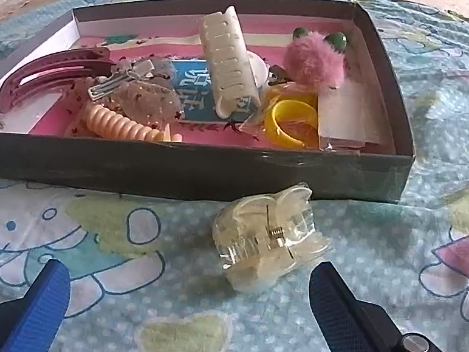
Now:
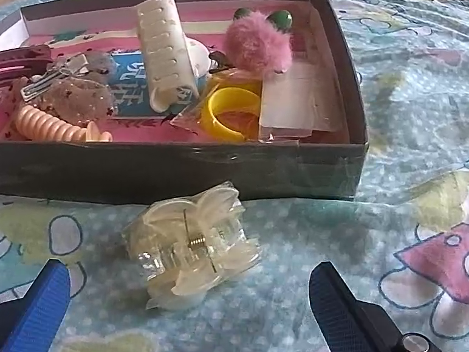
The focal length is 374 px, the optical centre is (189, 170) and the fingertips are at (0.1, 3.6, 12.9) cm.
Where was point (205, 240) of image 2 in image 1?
[284, 232]
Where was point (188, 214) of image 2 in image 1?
[270, 209]
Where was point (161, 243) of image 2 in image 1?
[245, 233]
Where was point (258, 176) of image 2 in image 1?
[321, 180]
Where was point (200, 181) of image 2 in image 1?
[268, 182]
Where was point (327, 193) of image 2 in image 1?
[376, 197]
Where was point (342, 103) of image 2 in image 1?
[388, 119]
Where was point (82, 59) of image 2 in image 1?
[149, 64]
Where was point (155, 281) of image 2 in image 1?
[234, 268]
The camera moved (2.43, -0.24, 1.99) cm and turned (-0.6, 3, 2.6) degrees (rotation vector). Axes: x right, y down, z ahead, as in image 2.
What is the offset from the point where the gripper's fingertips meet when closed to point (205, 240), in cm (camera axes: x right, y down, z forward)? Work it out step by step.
In image 1: (284, 232)
Lens distortion: small
Corrected for the turn = (284, 232) rotated by (0.6, -3, -2.6) degrees = (266, 223)
Parallax in x = 266 - 205 = 61 px
Pixels from centre = 266 - 189 = 77 px
Depth = (focal length · move right - pixels from centre · move ahead) / parallax = (374 · 2.43 - 77 · 1.99) / 61 = (908.82 - 153.23) / 61 = 755.59 / 61 = 12.4 cm
Right of the camera = (x - centre x) · depth / focal length = (205 - 189) · 12.4 / 374 = 0.5 cm
Down from the camera = (y - centre y) · depth / focal length = (240 - 170) · 12.4 / 374 = 2.3 cm
Offset = (right, down, depth) - fingertips = (0.5, 2.3, 12.4) - (0.1, 3.6, 12.9) = (0.4, -1.3, -0.5) cm
Between the fingers? maybe
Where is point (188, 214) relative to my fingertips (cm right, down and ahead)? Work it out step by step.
In image 1: (270, 209)
Lens distortion: small
Corrected for the turn = (270, 209) rotated by (0.6, -3, -2.6) degrees = (251, 201)
Parallax in x = 251 - 188 = 63 px
Pixels from centre = 251 - 189 = 62 px
Depth = (focal length · move right - pixels from centre · move ahead) / parallax = (374 · 2.43 - 62 · 1.99) / 63 = (908.82 - 123.38) / 63 = 785.44 / 63 = 12.5 cm
Right of the camera = (x - centre x) · depth / focal length = (188 - 189) · 12.5 / 374 = 0.0 cm
Down from the camera = (y - centre y) · depth / focal length = (214 - 170) · 12.5 / 374 = 1.5 cm
Offset = (right, down, depth) - fingertips = (0.0, 1.5, 12.5) - (0.1, 3.6, 12.9) = (-0.1, -2.1, -0.4) cm
Between the fingers? no
